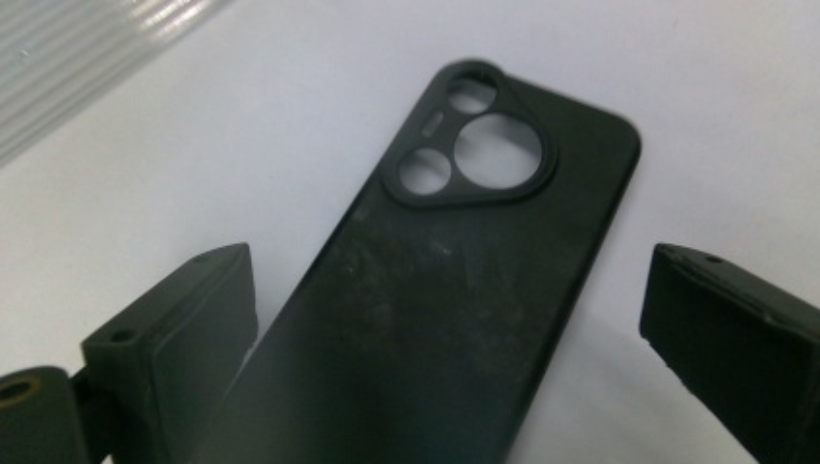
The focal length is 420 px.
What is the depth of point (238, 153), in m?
0.160
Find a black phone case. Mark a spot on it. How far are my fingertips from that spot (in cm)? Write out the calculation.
Where the fingertips would meet: at (442, 256), depth ~ 11.2 cm
Black phone case: at (393, 372), depth ~ 11.7 cm
Forward = object depth - fingertip depth = 11.7 - 11.2 = 0.5 cm
Right of the fingertips ~ -1.3 cm
Down from the fingertips ~ 3.3 cm
Straight-line distance = sqrt(forward**2 + right**2 + down**2) = sqrt(0.5**2 + (-1.3)**2 + 3.3**2) = 3.6 cm
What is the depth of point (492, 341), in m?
0.117
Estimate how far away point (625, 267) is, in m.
0.131
